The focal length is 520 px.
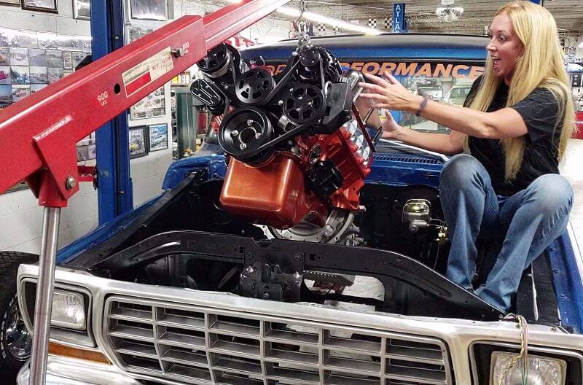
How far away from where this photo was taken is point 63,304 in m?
1.60

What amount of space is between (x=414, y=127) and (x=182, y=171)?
1120 mm

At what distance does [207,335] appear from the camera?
4.76 ft

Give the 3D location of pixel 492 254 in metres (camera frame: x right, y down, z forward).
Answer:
(0.79, 0.24, 2.04)

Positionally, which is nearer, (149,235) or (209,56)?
(209,56)

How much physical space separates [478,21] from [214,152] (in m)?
19.0

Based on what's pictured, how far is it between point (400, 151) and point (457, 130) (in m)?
0.75

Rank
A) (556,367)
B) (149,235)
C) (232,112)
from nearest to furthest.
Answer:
(556,367)
(232,112)
(149,235)

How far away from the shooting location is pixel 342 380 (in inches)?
56.7

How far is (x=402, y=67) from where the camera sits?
8.15 feet

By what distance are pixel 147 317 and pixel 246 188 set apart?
483 mm

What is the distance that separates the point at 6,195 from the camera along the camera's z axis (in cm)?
329

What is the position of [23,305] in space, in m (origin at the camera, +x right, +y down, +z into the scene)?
(-0.83, 0.35, 1.61)

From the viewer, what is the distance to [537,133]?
176cm

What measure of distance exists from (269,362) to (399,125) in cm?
142

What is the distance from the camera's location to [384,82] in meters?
1.63

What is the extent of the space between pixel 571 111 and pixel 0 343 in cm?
235

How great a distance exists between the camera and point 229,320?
1.61 m

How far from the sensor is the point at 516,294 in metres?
1.61

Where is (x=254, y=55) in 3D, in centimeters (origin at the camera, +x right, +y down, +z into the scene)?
(-20, -74, 277)

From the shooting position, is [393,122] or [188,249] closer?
[188,249]

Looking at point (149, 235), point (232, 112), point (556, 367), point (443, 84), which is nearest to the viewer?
point (556, 367)

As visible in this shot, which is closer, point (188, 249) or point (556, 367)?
point (556, 367)
